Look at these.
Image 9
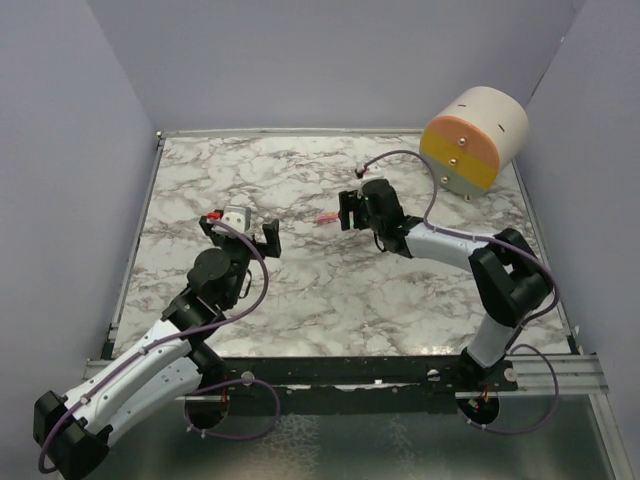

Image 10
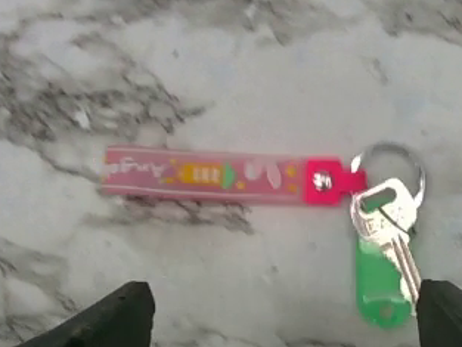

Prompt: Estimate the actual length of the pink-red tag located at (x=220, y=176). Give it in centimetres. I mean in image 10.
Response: Approximately 10.9 cm.

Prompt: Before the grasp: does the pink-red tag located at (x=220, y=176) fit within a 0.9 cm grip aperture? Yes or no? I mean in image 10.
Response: no

